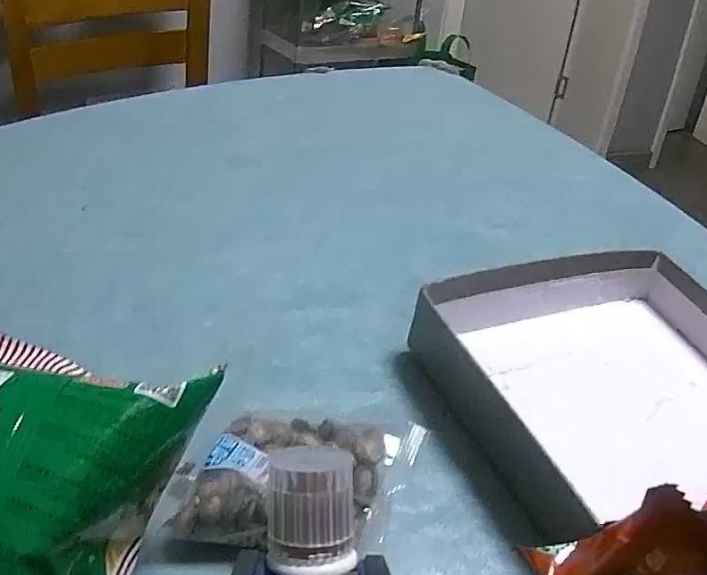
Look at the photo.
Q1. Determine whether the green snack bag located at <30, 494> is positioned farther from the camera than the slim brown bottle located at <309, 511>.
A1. Yes

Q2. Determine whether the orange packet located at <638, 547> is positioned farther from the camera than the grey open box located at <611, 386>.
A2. No

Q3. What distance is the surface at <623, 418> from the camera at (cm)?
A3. 32.3 cm

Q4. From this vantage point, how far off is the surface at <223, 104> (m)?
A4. 0.613 m

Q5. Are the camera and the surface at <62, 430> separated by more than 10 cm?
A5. Yes

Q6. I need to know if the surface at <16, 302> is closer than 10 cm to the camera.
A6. No

